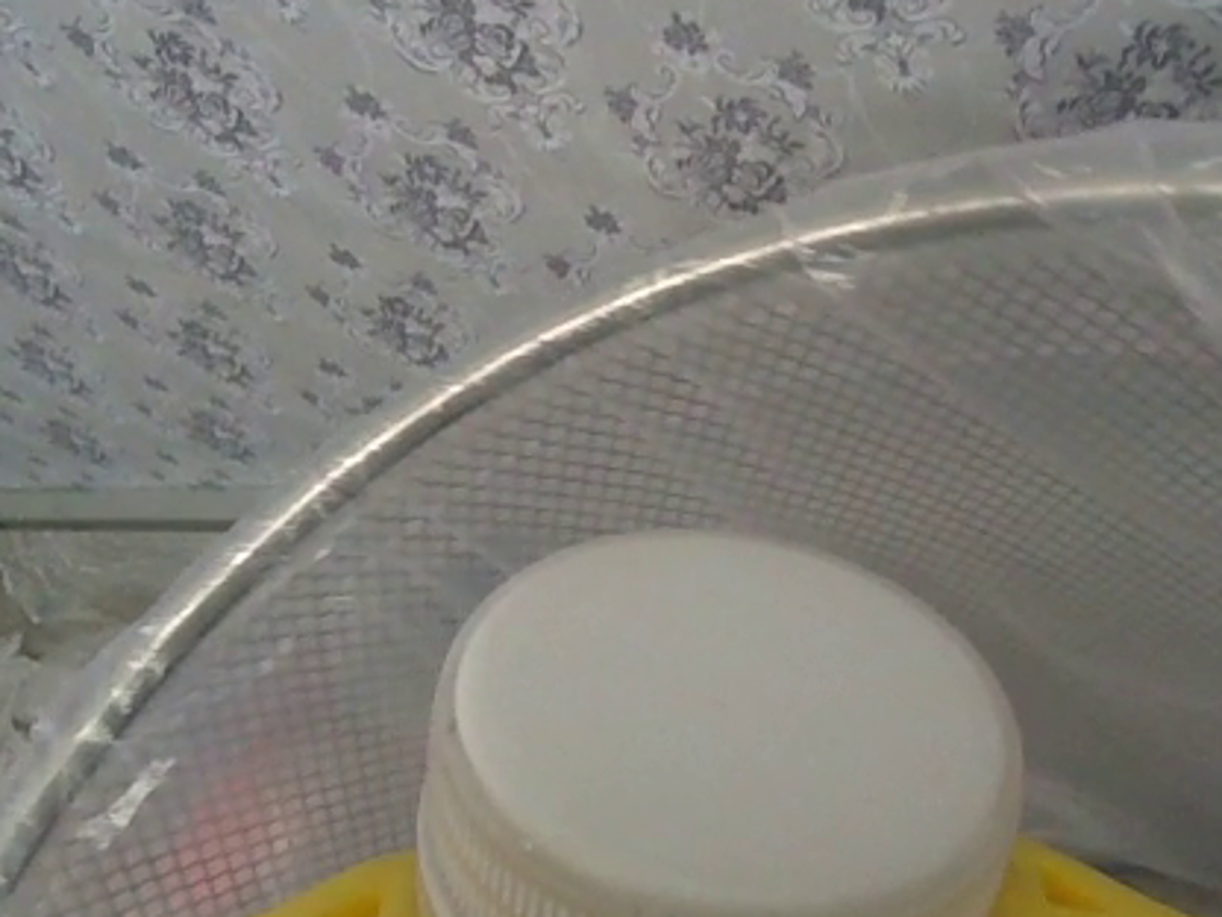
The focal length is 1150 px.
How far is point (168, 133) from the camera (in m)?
0.406
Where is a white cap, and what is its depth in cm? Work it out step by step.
Pixel: (721, 809)
Edges: (425, 797), (998, 879)
Apparent size = sqrt((998 - 425)**2 + (879 - 797)**2) = 579 px
Actual size ~ 3.4 cm
Distance = focal length * actual size / apparent size = 1150 * 3.4 / 579 = 6.8 cm
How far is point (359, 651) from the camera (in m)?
0.184
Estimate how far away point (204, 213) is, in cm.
44.2
